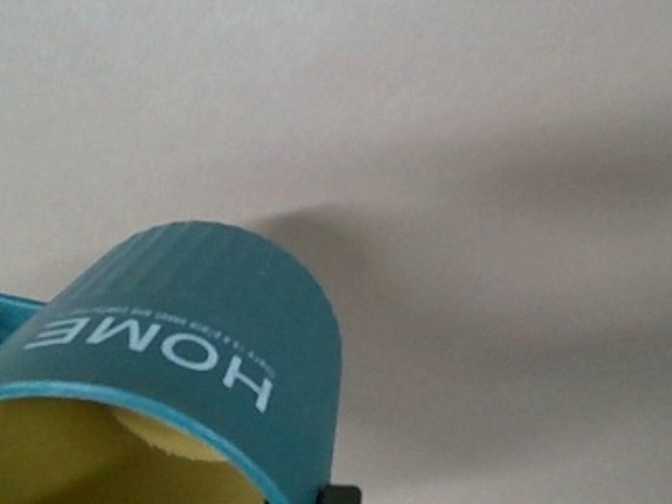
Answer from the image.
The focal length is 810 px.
how far away is the spot at pixel [452, 344] from the camera in this shot
Answer: approximately 0.283m
How far from the spot at pixel [600, 163] is the spot at pixel [404, 455]?
Answer: approximately 0.127m
Give an estimate of the distance between the spot at pixel [452, 344] and the cup located at [169, 365].
Answer: approximately 0.162m
Please tell me the depth of the cup located at [169, 365] as seen from the camera.
Answer: approximately 0.136m
what is distance of the spot at pixel [643, 175] to the camera
Answer: approximately 0.257m
